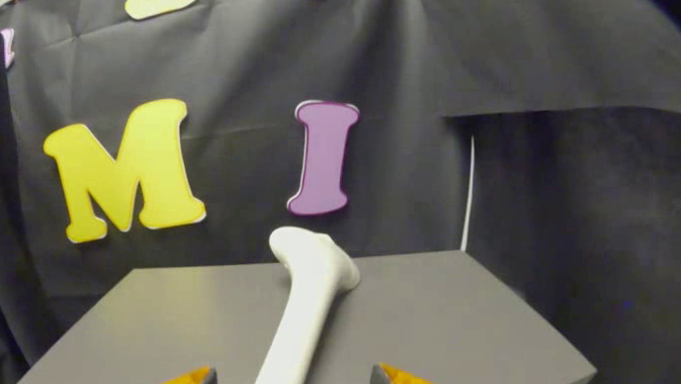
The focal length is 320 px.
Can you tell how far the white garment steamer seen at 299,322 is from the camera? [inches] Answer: Around 8.1 in.
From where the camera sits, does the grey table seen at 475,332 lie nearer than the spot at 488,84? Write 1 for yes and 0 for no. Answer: 1
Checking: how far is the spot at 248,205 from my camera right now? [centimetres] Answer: Around 65.7 cm.
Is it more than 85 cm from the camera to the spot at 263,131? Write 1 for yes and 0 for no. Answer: 0
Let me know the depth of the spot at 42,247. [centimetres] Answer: Around 52.4 cm.
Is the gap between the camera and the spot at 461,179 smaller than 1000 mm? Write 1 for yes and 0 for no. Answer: 1
